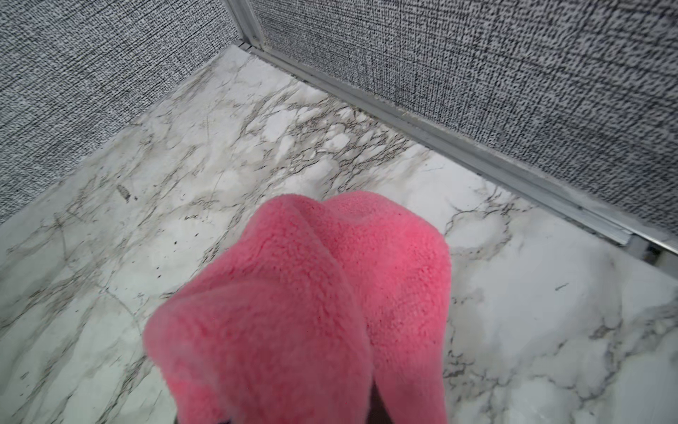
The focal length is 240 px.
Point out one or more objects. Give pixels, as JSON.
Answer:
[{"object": "pink cloth", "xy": [301, 311]}]

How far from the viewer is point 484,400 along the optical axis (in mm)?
156

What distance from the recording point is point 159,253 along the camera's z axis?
28.0cm

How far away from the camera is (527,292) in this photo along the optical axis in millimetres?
177

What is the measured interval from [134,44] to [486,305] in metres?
0.572

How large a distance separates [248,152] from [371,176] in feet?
0.570

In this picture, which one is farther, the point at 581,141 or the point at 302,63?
the point at 302,63

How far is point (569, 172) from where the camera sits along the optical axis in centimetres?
24.3

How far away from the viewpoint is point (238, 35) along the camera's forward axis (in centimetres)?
47.8

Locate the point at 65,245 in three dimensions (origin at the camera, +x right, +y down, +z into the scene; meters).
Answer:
(-0.365, 0.051, 0.326)

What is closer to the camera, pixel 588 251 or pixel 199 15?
pixel 588 251

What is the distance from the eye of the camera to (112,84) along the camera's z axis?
1.274ft

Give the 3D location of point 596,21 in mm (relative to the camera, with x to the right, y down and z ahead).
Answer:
(188, -120, 166)

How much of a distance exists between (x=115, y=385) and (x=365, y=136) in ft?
1.128

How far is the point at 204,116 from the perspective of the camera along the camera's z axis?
0.386 m

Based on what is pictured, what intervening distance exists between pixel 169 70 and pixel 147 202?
0.249 metres

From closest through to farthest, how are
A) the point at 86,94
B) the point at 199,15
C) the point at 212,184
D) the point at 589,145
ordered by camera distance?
the point at 589,145, the point at 212,184, the point at 86,94, the point at 199,15

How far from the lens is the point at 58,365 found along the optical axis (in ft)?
0.804
